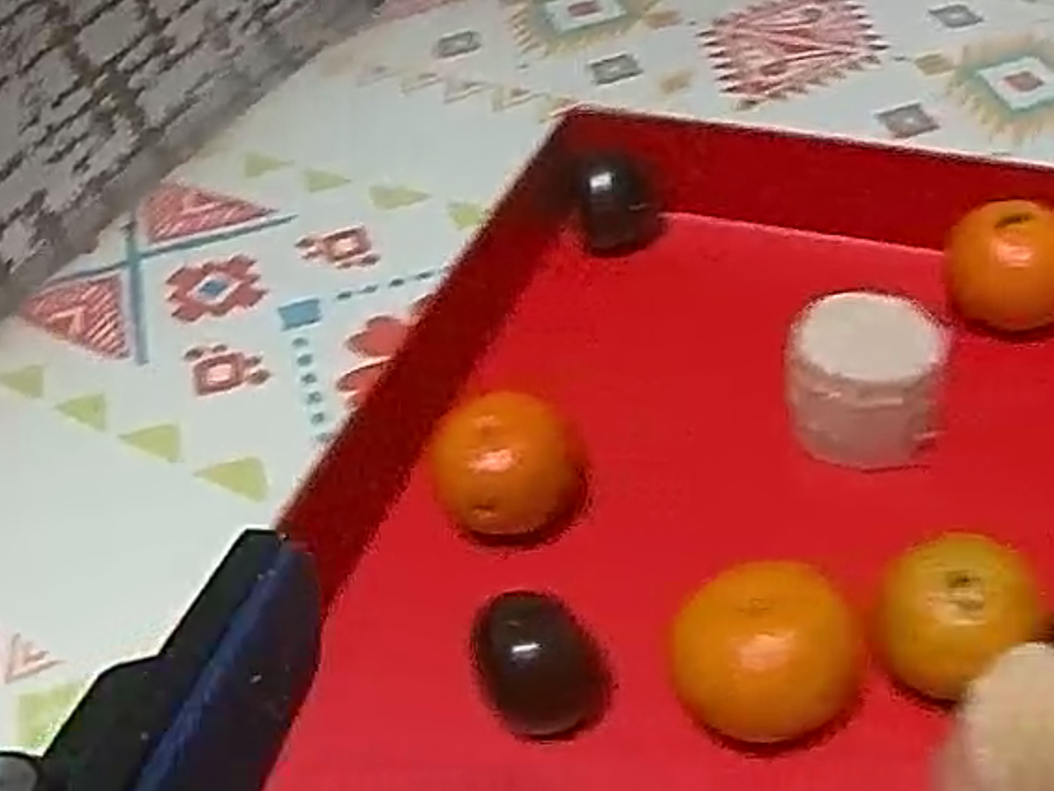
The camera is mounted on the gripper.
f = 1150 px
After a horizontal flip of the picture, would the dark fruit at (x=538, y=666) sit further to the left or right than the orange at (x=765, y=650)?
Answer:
right
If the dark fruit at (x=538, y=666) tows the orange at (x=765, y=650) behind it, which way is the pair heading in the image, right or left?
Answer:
left
